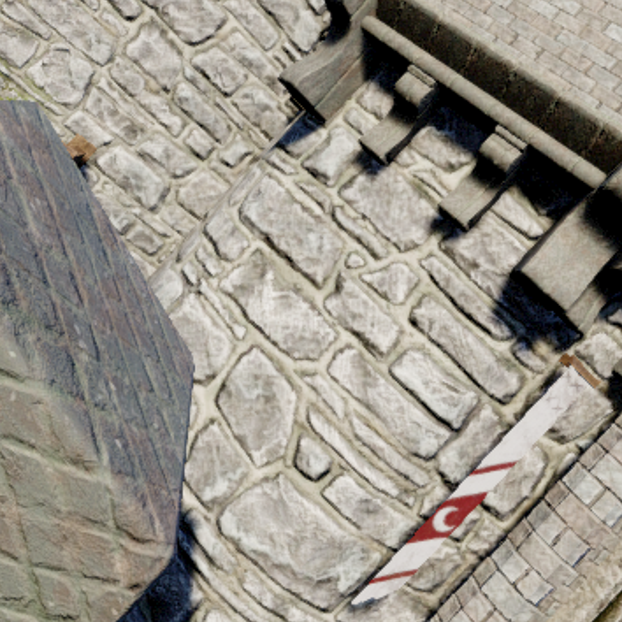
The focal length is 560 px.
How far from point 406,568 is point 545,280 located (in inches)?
110

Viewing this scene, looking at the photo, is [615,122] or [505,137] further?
[505,137]

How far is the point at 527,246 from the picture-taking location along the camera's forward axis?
463 centimetres

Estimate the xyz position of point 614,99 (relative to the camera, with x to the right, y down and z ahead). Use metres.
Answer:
(2.38, -1.67, 4.05)

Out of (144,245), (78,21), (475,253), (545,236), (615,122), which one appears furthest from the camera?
(144,245)

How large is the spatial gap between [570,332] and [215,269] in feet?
11.5

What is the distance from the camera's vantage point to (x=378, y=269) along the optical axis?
5.15 m

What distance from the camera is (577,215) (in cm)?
421

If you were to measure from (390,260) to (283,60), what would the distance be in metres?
3.32

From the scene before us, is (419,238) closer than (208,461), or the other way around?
(419,238)

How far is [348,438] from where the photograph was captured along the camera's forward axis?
4993 mm

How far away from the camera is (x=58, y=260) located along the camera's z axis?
1.83 m

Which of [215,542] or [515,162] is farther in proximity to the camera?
[215,542]

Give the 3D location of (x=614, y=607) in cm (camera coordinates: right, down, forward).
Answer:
(329, 320, 584)

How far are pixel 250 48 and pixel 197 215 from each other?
2134 mm

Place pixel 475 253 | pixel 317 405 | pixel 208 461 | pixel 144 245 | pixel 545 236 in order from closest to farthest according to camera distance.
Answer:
pixel 545 236 → pixel 475 253 → pixel 317 405 → pixel 208 461 → pixel 144 245

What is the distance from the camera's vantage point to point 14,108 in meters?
2.10

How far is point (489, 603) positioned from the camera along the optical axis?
504 centimetres

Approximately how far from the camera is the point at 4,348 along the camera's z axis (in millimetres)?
1370

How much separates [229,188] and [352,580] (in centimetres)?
465

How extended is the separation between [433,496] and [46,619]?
406 cm

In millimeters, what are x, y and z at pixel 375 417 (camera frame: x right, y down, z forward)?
(590, 920, 4943)

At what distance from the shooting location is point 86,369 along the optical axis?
5.41ft
